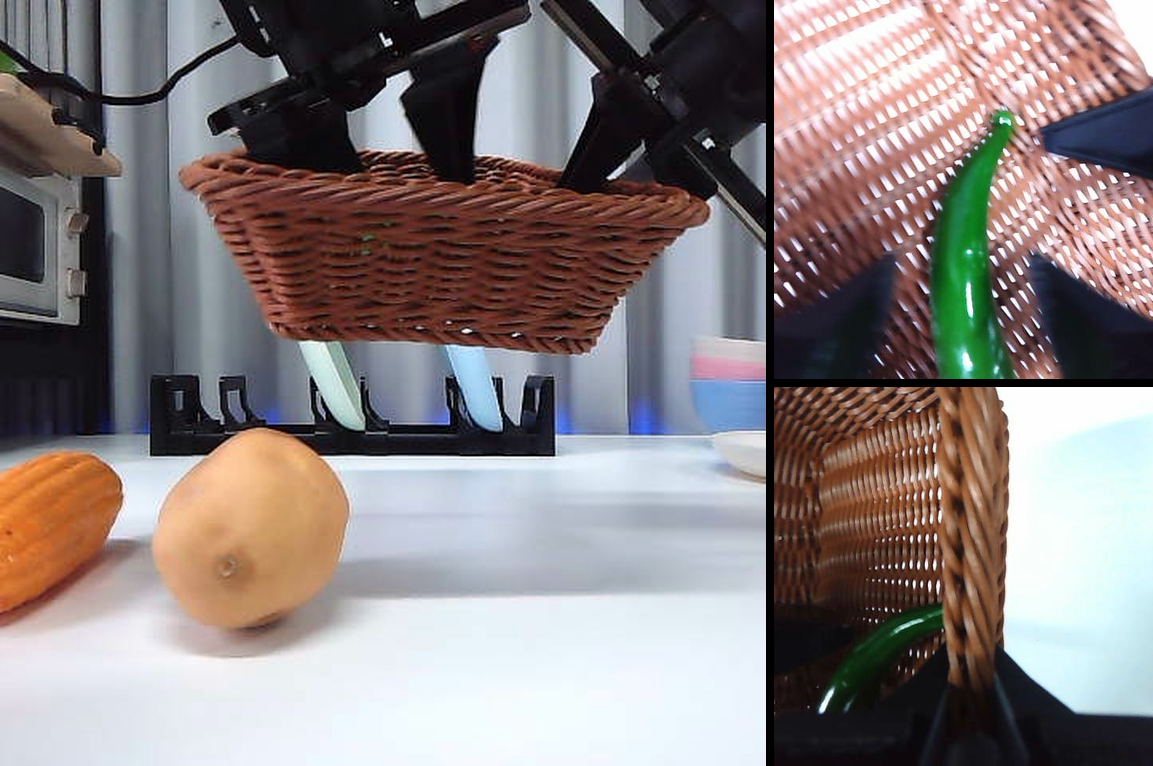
(1) From fingertips to the glossy green cucumber at (964,317), what's the distance?
Solution: 1.7 inches.
